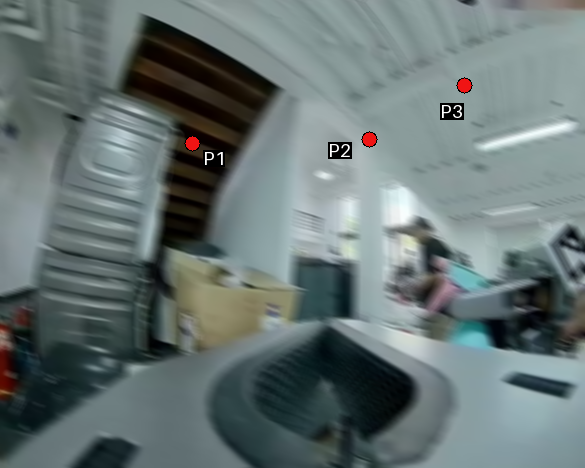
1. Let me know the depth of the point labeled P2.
1.99 m
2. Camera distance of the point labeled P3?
1.27 m
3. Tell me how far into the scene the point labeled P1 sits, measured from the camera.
1.88 m
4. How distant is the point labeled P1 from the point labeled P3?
2.79 m
